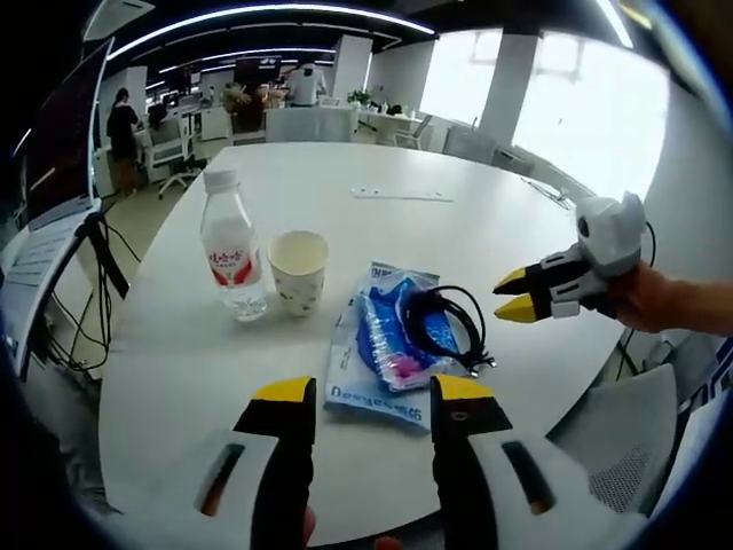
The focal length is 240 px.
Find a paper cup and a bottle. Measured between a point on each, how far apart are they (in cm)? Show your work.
Paper cup: at (299, 252), depth ≈ 25.8 cm
Bottle: at (227, 229), depth ≈ 17.5 cm
Offset in the image plane ≈ 4.4 cm
Depth offset = 25.8 - 17.5 = 8.3 cm
Distance = √(offset in the image plane² + depth offset²) = √(4.4² + 8.3²) = 9.4 cm
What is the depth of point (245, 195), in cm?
48.5
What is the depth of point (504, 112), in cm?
218.7
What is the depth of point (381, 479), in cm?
15.3
